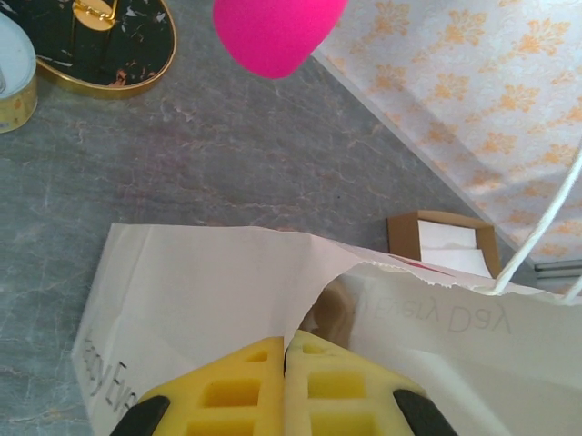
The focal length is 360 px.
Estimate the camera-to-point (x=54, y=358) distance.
about 0.285 m
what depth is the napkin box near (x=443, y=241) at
about 0.577 m
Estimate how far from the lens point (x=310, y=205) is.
about 0.467 m
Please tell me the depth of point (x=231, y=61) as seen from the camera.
about 0.441 m
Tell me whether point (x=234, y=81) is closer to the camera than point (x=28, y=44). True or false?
false
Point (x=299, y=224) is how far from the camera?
about 0.451 m
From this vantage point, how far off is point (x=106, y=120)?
about 0.344 m
